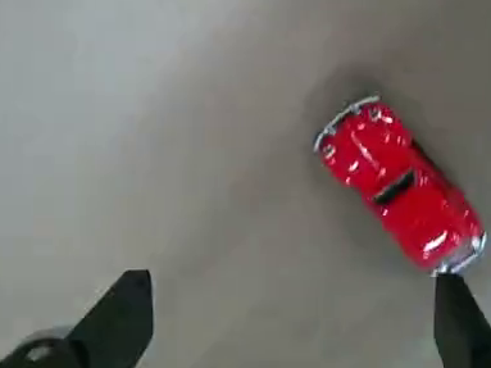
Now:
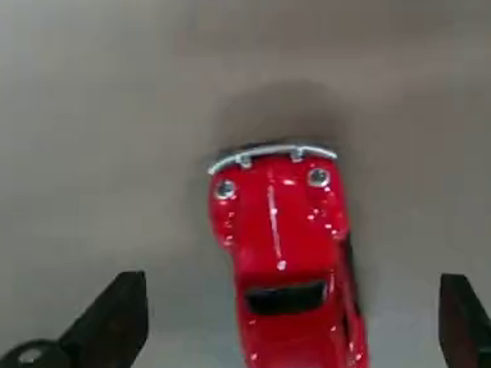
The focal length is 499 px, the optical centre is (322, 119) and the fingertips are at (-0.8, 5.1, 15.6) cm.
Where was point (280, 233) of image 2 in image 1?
[372, 157]
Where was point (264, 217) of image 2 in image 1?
[358, 154]
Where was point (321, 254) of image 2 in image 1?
[402, 158]
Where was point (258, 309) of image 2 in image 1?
[383, 204]
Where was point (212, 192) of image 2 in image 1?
[323, 157]
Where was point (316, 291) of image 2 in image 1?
[410, 180]
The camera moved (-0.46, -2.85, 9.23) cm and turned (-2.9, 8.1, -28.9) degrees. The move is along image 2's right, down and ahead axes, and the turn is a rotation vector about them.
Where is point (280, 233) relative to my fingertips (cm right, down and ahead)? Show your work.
In image 1: (372, 157)
Lens distortion: small
Without the rotation = (372, 157) rotated by (2.9, -8.1, 28.9) degrees = (286, 135)
Shift in y = 135 - 233 = -98 px
Pixels from centre = 135 - 119 = 16 px
Depth = (focal length * move down - pixels from centre * move ahead) / shift = (499 * (-2.85) - 16 * 9.23) / (-98) = (-1422.15 - 147.68) / (-98) = -1569.83 / (-98) = 16.0 cm
Right of the camera = (x - centre x) * depth / focal length = (280 - 322) * 16.0 / 499 = -1.3 cm
Down from the camera = (y - centre y) * depth / focal length = (233 - 119) * 16.0 / 499 = 3.7 cm
Offset = (right, down, depth) - fingertips = (-1.3, 3.7, 16.0) - (-0.8, 5.1, 15.6) = (-0.5, -1.4, 0.4) cm
Between the fingers? maybe
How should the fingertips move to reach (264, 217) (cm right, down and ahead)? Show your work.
In image 1: (358, 154)
Lens distortion: small
Without the rotation = (358, 154) rotated by (2.9, -8.1, 28.9) degrees = (275, 125)
Shift in y = 125 - 217 = -92 px
Pixels from centre = 125 - 119 = 6 px
Depth = (focal length * move down - pixels from centre * move ahead) / shift = (499 * (-2.85) - 6 * 9.23) / (-92) = (-1422.15 - 55.38) / (-92) = -1477.53 / (-92) = 16.1 cm
Right of the camera = (x - centre x) * depth / focal length = (264 - 322) * 16.1 / 499 = -1.9 cm
Down from the camera = (y - centre y) * depth / focal length = (217 - 119) * 16.1 / 499 = 3.2 cm
Offset = (right, down, depth) - fingertips = (-1.9, 3.2, 16.1) - (-0.8, 5.1, 15.6) = (-1.1, -1.9, 0.5) cm
Between the fingers? no
